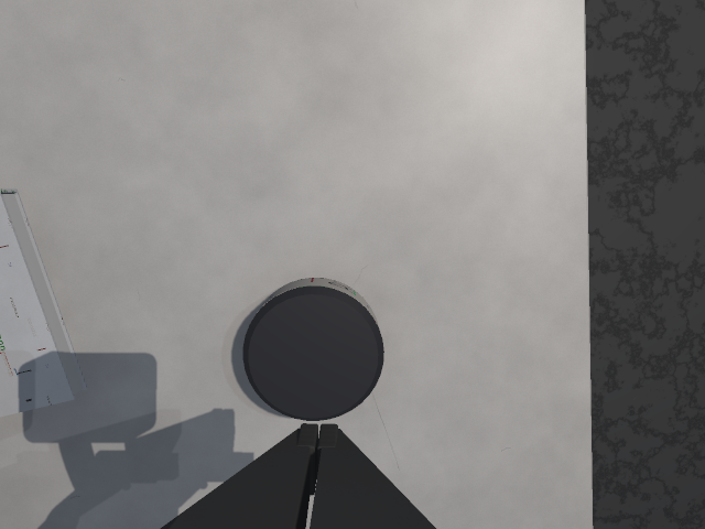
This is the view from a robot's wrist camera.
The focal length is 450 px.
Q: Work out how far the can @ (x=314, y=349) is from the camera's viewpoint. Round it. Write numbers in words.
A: Twenty-seven centimetres
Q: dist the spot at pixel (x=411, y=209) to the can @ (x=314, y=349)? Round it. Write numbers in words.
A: Eleven centimetres
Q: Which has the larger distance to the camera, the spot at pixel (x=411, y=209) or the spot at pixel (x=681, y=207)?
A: The spot at pixel (x=681, y=207)
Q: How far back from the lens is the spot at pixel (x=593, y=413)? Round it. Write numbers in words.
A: One hundred twenty-six centimetres
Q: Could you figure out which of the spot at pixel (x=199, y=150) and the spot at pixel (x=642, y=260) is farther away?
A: The spot at pixel (x=642, y=260)
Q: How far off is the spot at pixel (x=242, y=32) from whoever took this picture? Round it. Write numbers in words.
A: Twenty-seven centimetres
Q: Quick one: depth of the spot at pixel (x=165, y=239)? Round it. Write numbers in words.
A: Twenty-nine centimetres
